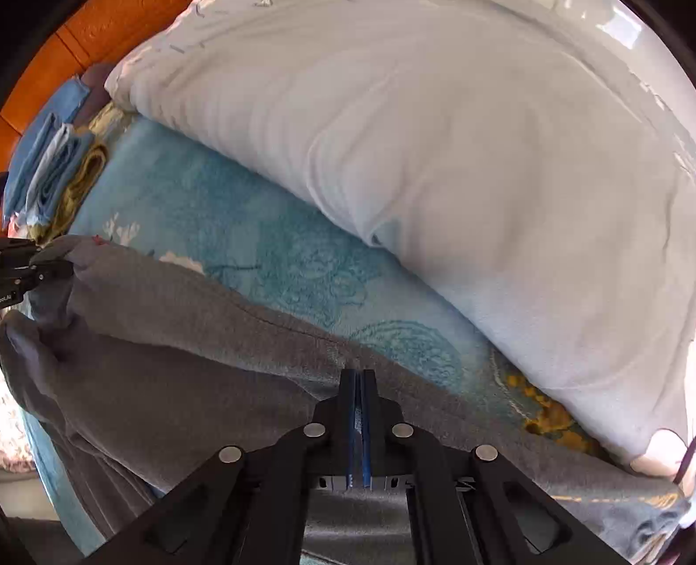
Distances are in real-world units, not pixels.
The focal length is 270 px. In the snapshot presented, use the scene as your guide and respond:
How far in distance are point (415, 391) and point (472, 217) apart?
0.08m

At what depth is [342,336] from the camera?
0.415ft

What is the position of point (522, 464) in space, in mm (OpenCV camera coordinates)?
(88, 89, 91)

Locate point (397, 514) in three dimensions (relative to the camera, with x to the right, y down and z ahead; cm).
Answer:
(2.4, 11.1, 9.3)

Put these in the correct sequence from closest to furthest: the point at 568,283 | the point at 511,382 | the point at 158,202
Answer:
the point at 568,283 < the point at 511,382 < the point at 158,202

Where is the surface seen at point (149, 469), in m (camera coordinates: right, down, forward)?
(-0.103, 0.091, 0.084)

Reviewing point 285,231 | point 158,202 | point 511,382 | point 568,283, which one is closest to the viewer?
point 568,283

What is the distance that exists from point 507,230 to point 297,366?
0.359 feet

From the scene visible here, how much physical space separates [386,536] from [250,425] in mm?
91

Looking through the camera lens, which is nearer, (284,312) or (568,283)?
(568,283)

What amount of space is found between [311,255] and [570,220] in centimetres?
12.8

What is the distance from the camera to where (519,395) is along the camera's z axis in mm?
108

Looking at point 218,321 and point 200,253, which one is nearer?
point 218,321

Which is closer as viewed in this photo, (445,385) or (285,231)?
(445,385)

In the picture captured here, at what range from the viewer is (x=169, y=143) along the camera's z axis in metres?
0.21

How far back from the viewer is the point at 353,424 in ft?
0.26

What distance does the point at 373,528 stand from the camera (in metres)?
0.09

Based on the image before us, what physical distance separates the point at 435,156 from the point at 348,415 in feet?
0.36

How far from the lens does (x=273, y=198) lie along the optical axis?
15.8 centimetres

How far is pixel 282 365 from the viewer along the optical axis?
11.6 cm

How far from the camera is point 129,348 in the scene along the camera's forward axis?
0.12 metres

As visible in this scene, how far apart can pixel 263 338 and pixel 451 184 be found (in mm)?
110

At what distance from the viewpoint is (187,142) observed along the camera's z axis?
0.653 ft
